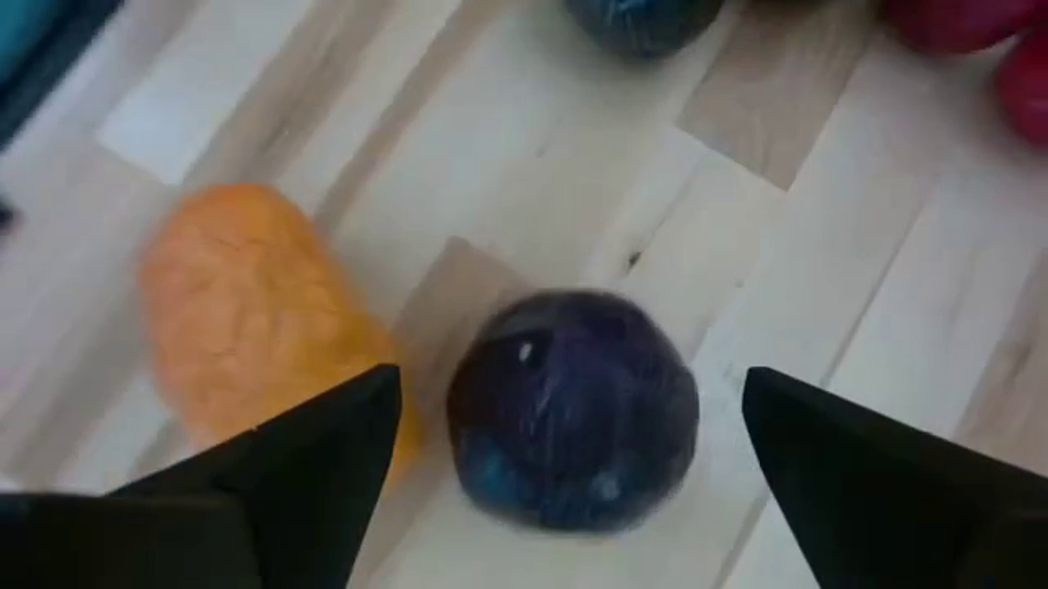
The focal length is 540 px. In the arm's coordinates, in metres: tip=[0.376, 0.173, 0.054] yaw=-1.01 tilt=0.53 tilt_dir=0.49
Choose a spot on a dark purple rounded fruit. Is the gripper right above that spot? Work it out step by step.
Dark purple rounded fruit: pixel (572, 411)
Going straight down, the gripper lands at: (572, 388)
Error right in the picture ≈ -0.001 m
Error up in the picture ≈ -0.005 m
Picture right, in the arm's axes = (cos(yaw), sin(yaw)) = (cos(-1.01), sin(-1.01)) = (0.532, -0.847)
Picture up, in the arm's axes = (-sin(yaw), cos(yaw)) = (0.847, 0.532)
Move = error right × picture right + error up × picture up = -0.001 × (0.532, -0.847) + (-0.005) × (0.847, 0.532) = (-0.005, -0.002) m
Target = tip + move = (0.376, 0.173) + (-0.005, -0.002) = (0.371, 0.171) m
Distance to move = √((-0.005)² + (-0.002)²) = 0.005 m
Lined up (within 0.02 m)? 0.005 < 0.02, so yes
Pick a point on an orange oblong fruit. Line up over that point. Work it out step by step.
Orange oblong fruit: pixel (264, 334)
Going straight down, the gripper lands at: (572, 388)
Error right in the picture ≈ -0.070 m
Error up in the picture ≈ 0.011 m
Picture right, in the arm's axes = (cos(yaw), sin(yaw)) = (cos(-1.01), sin(-1.01)) = (0.532, -0.847)
Picture up, in the arm's axes = (-sin(yaw), cos(yaw)) = (0.847, 0.532)
Move = error right × picture right + error up × picture up = -0.070 × (0.532, -0.847) + 0.011 × (0.847, 0.532) = (-0.028, 0.065) m
Target = tip + move = (0.376, 0.173) + (-0.028, 0.065) = (0.348, 0.238) m
Distance to move = √((-0.028)² + 0.065²) = 0.071 m
Lined up to begin with (within 0.02 m)? 0.071 ≥ 0.02, so no
